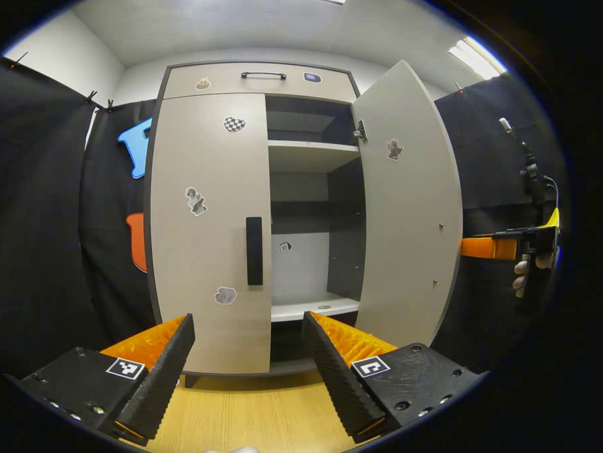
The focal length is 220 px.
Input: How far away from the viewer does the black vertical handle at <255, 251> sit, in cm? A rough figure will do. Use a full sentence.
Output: Looking through the camera, the black vertical handle at <255, 251> is about 39 cm away.
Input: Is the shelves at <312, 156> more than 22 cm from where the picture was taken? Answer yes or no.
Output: Yes.
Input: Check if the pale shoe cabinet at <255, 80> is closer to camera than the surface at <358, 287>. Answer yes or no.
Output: Yes.
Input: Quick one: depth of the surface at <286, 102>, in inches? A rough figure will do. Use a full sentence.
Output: The surface at <286, 102> appears at a camera distance of 18 in.
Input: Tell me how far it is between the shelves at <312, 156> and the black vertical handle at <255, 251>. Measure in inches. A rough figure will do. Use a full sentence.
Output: The direct distance between the shelves at <312, 156> and the black vertical handle at <255, 251> works out to 12 in.
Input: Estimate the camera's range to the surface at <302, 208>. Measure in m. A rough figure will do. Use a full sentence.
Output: The surface at <302, 208> lies at roughly 0.73 m from the camera.
